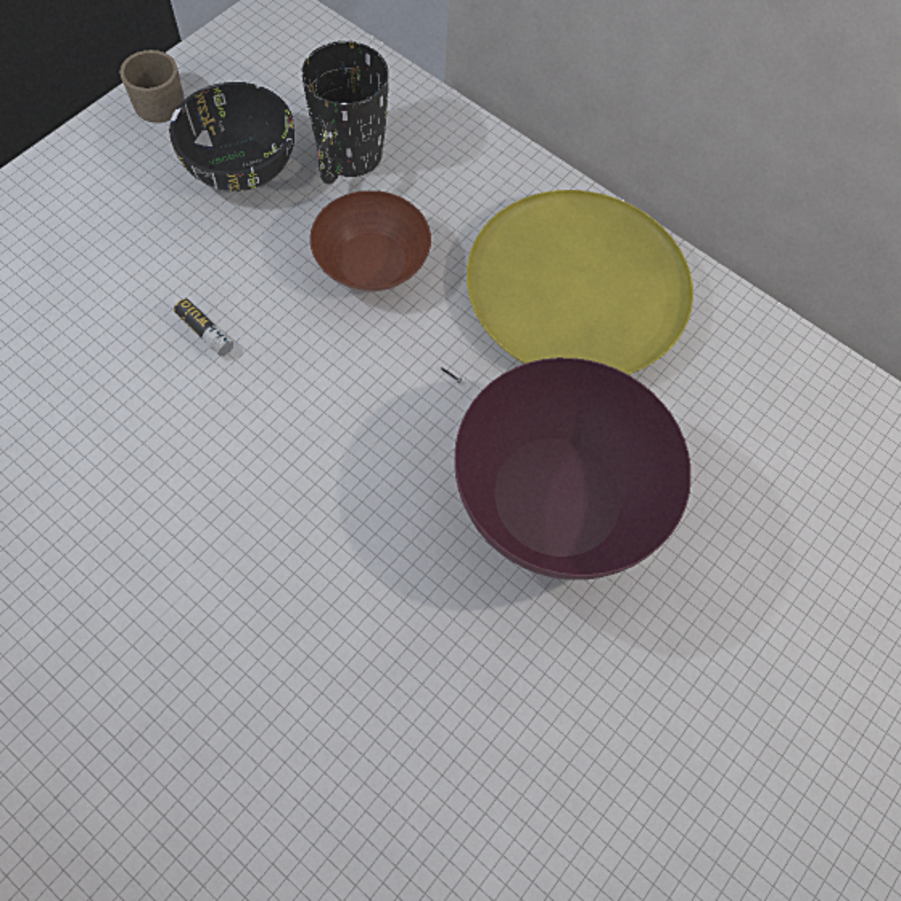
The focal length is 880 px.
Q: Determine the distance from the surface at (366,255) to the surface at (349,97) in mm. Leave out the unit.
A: 174
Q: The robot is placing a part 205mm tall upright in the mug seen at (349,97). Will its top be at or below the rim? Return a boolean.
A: False
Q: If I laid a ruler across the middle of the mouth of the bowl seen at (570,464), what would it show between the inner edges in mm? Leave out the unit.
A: 187
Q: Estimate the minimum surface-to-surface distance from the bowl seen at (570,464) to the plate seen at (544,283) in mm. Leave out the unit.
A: 32
